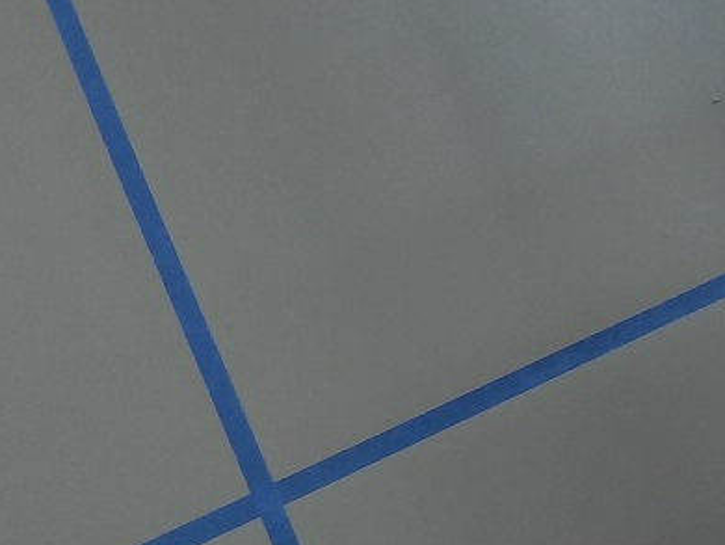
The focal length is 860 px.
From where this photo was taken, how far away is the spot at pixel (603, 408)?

About 365 mm.

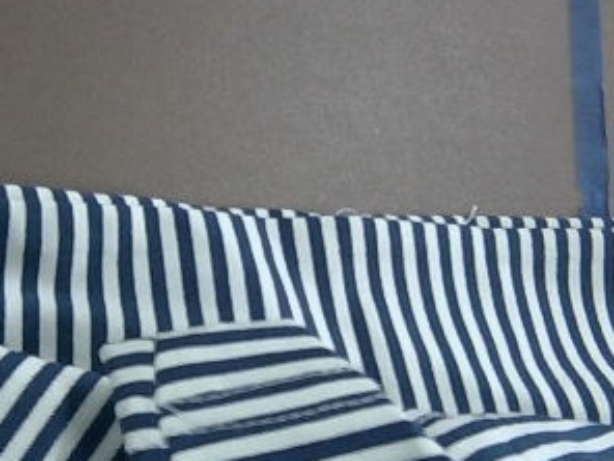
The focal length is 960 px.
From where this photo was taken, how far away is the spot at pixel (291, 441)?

About 171 mm.

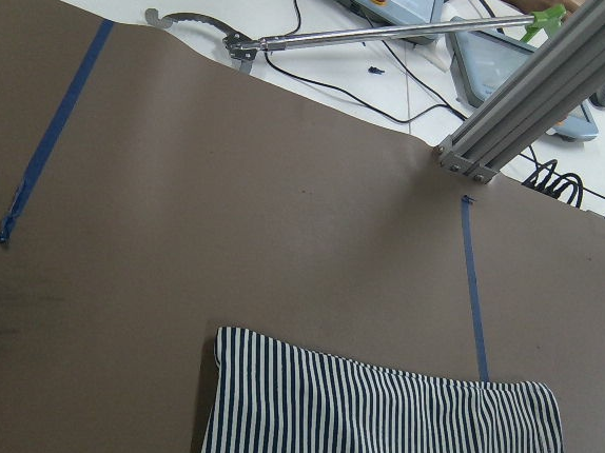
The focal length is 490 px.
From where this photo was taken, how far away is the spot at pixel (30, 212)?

About 340 mm.

